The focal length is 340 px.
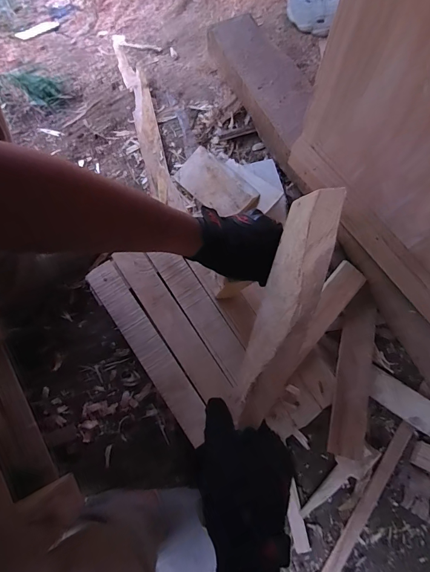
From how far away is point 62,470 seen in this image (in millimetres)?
589

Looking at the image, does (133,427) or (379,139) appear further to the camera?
(133,427)

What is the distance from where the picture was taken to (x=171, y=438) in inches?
24.68

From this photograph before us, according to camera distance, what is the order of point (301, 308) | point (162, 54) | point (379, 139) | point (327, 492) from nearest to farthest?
point (301, 308), point (379, 139), point (327, 492), point (162, 54)

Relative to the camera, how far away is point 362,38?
0.394 m

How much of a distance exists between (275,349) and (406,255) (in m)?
0.346

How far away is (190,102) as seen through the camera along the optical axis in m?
0.829

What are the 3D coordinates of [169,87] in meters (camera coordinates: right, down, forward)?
(-0.115, -0.497, 0.859)

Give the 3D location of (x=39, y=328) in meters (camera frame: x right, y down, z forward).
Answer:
(-0.340, 0.082, 0.662)

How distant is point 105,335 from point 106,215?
407mm

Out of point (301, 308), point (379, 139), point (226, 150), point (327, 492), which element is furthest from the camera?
point (226, 150)

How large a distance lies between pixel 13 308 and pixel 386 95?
2.206ft

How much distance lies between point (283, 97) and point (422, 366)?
1.923 feet

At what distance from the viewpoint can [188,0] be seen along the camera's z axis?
1036 millimetres

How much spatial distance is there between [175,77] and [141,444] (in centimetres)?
85.4

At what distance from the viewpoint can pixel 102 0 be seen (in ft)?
3.734

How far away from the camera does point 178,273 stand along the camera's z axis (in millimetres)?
634

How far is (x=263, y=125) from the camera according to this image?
71.2 cm

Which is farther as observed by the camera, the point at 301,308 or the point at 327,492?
the point at 327,492

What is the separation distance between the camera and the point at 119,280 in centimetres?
62.5

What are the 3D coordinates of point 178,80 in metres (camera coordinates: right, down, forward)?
(-0.091, -0.518, 0.864)

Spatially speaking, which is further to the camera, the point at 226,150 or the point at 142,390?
the point at 226,150

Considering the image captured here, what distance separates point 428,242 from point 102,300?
20.88 inches
